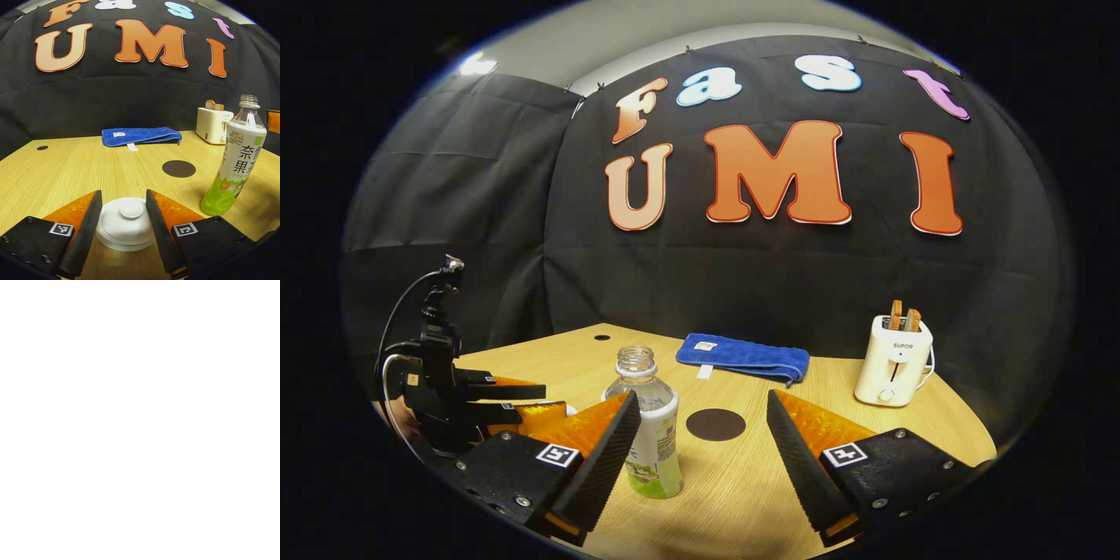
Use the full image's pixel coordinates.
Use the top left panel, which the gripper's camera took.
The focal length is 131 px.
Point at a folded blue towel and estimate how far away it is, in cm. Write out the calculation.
Location: (140, 136)
Endpoints: (102, 138), (180, 134)
Size in the image = sqrt((180 - 102)^2 + (138 - 134)^2) = 78 px
Real size ≈ 35.9 cm
Depth = focal length * real size / size in the image = 131 * 35.9 / 78 = 60.3 cm
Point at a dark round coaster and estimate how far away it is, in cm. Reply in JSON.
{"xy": [179, 169], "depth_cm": 34.0}
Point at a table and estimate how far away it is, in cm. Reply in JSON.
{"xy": [57, 173], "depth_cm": 34.2}
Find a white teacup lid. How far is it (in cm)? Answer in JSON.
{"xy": [126, 221], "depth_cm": 11.0}
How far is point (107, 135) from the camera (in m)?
0.62
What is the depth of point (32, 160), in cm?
40.7
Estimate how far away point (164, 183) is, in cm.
28.7
